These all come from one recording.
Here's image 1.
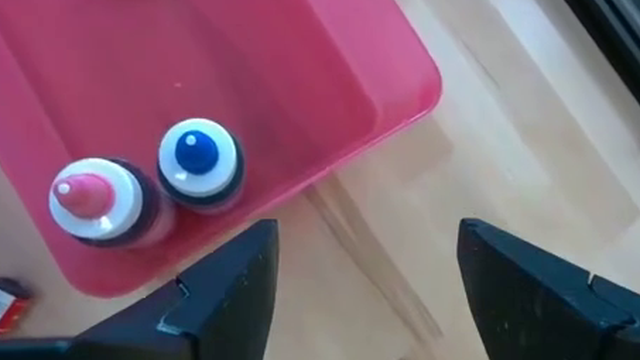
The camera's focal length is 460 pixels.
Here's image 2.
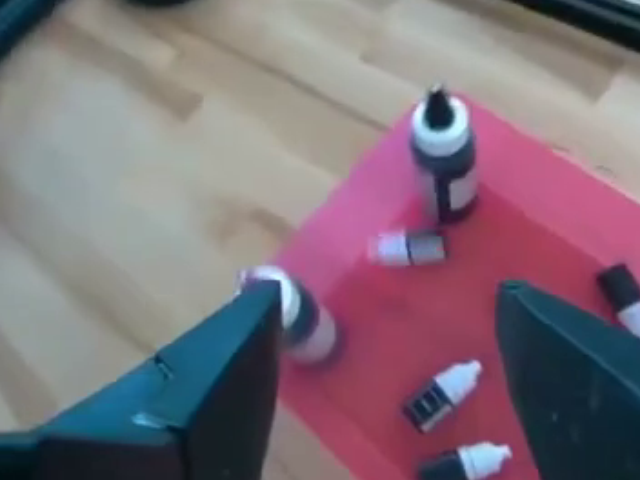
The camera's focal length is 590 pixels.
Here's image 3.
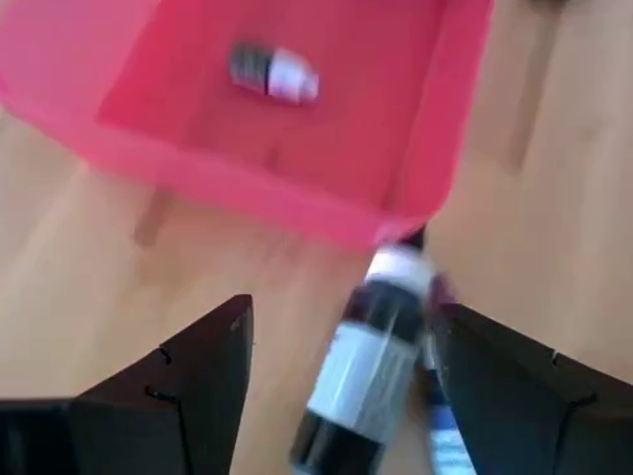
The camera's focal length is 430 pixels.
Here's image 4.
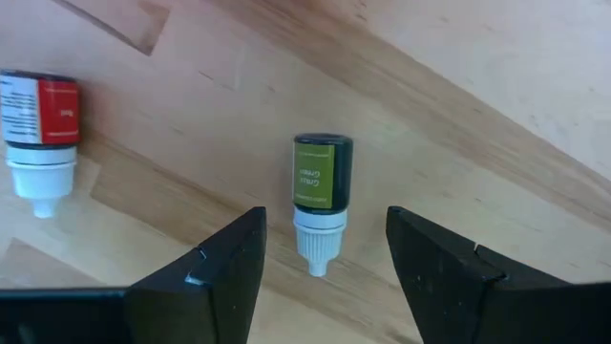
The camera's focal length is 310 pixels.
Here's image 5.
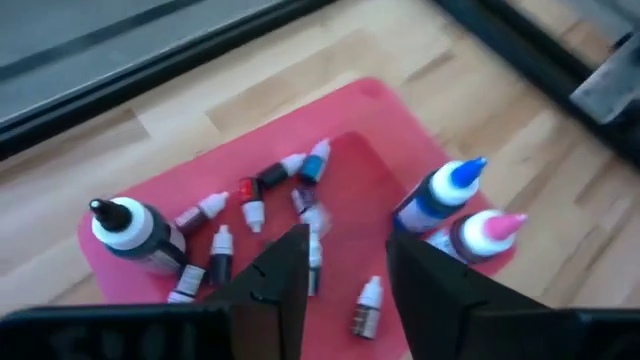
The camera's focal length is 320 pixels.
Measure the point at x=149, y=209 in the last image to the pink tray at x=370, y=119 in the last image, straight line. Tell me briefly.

It comes to 0.252 m.

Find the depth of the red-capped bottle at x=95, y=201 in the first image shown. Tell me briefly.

It's about 0.149 m away.

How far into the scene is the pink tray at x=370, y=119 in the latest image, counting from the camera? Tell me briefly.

The camera is 0.373 m from the pink tray at x=370, y=119 in the latest image.

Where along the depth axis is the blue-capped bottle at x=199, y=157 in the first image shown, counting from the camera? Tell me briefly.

The depth is 0.160 m.

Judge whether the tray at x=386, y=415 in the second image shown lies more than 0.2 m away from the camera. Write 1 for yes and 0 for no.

1

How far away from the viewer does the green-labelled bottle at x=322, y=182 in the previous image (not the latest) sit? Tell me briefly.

Estimated at 0.094 m.

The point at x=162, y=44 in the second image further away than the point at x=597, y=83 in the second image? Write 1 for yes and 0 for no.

1

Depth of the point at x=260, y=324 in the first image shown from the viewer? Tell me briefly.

The point at x=260, y=324 in the first image shown sits about 0.090 m away.

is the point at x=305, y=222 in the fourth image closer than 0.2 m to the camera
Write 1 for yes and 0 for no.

1

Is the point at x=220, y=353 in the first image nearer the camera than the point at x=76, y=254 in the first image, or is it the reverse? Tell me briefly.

Pretty sure it's the point at x=220, y=353 in the first image.

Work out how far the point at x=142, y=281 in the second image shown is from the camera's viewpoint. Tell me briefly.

0.412 m.

